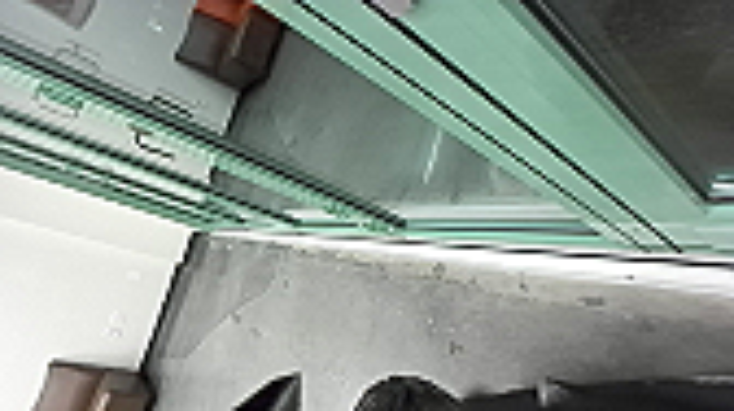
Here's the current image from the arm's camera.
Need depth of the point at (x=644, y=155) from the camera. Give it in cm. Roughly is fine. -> Close to 56 cm.
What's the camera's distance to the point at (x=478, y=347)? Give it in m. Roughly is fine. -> I'd say 1.24 m.
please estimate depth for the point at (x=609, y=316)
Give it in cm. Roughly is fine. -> Looks like 98 cm.
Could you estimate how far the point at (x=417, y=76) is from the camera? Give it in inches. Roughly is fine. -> Roughly 20 in from the viewpoint.
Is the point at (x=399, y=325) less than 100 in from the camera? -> Yes.
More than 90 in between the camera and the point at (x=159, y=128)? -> No.
